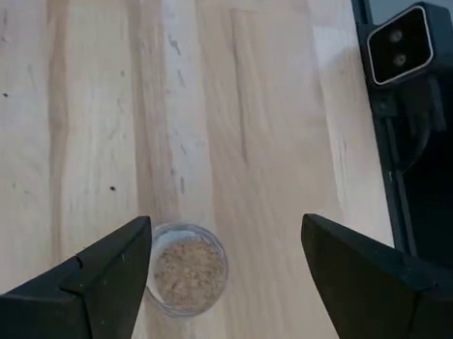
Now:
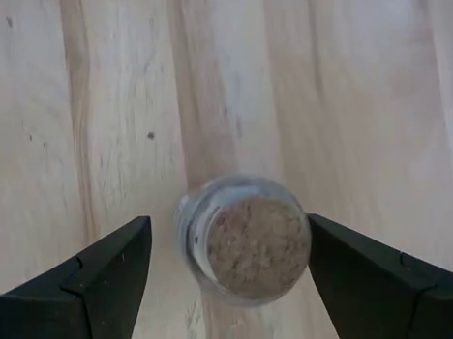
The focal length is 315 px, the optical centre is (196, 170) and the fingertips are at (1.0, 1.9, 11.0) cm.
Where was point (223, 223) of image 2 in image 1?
[165, 257]
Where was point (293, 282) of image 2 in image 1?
[215, 298]
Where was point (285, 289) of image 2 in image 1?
[209, 303]
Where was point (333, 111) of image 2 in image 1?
[255, 176]
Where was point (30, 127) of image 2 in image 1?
[14, 177]
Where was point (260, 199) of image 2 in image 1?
[192, 239]
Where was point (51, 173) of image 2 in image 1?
[29, 215]
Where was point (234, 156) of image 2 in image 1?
[178, 208]
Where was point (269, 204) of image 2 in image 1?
[198, 242]
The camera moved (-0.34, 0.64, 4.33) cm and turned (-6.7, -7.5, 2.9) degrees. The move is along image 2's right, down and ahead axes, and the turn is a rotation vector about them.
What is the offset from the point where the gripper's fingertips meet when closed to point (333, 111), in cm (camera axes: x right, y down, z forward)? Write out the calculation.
In image 1: (255, 176)
Lens distortion: small
Corrected for the turn = (255, 176) rotated by (6.7, 7.5, -2.9) degrees = (299, 134)
Shift in x = 299 − 333 = -34 px
Pixels from centre = 299 − 196 = 103 px
Depth = (focal length × move right − pixels from centre × move ahead) / shift = (315 × (-0.34) − 103 × 4.33) / (-34) = (-107.1 − 445.99) / (-34) = -553.09 / (-34) = 16.3 cm
Right of the camera = (x − centre x) × depth / focal length = (333 − 196) × 16.3 / 315 = 7.1 cm
Down from the camera = (y − centre y) × depth / focal length = (111 − 170) × 16.3 / 315 = -3.1 cm
From the fingertips = (right, down, depth) − fingertips = (7.1, -3.1, 16.3) − (1.0, 1.9, 11.0) = (6.1, -5.0, 5.3) cm
Would closing now pinch that exact spot? no
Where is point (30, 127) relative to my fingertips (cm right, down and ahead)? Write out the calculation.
In image 1: (14, 177)
Lens distortion: small
Corrected for the turn = (14, 177) rotated by (6.7, 7.5, -2.9) degrees = (65, 148)
Shift in x = 65 − 30 = 35 px
Pixels from centre = 65 − 196 = -131 px
Depth = (focal length × move right − pixels from centre × move ahead) / shift = (315 × (-0.34) − (-131) × 4.33) / 35 = (-107.1 − (-567.23)) / 35 = 460.13 / 35 = 13.1 cm
Right of the camera = (x − centre x) × depth / focal length = (30 − 196) × 13.1 / 315 = -6.9 cm
Down from the camera = (y − centre y) × depth / focal length = (127 − 170) × 13.1 / 315 = -1.8 cm
From the fingertips = (right, down, depth) − fingertips = (-6.9, -1.8, 13.1) − (1.0, 1.9, 11.0) = (-7.9, -3.7, 2.1) cm
Would closing now pinch that exact spot? no
